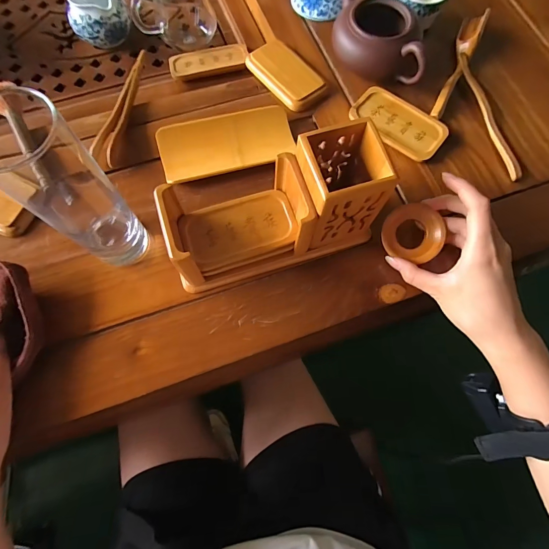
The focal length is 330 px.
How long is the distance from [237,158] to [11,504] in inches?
47.34

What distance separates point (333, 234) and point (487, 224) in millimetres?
124

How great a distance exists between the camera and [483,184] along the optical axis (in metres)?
0.379

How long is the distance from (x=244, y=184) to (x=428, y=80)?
10.99 inches

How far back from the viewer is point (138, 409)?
49.0 centimetres

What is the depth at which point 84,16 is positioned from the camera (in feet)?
1.473

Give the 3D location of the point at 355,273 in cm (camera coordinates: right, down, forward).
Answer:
(8.3, -0.1, 34.4)

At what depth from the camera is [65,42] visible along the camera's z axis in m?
0.492

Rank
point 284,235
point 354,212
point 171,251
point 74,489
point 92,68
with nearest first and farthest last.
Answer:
point 171,251 < point 354,212 < point 284,235 < point 92,68 < point 74,489

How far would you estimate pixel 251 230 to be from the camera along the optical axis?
0.317m

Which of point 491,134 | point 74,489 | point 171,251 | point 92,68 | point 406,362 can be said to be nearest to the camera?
point 171,251

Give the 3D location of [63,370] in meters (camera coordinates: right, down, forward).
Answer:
(-0.192, 0.087, 0.305)

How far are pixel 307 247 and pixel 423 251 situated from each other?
115mm

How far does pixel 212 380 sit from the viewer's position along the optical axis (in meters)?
0.520

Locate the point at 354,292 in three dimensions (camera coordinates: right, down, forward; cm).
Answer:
(7.8, 1.8, 32.9)

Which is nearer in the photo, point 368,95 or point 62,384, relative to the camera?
point 62,384

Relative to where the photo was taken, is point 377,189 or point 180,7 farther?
point 180,7

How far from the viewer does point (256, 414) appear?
551mm

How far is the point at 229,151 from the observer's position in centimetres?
37.5

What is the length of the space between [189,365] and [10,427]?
15.2 cm

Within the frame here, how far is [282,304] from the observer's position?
0.327m

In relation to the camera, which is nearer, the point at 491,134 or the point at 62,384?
the point at 62,384

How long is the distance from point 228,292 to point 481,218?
229 mm
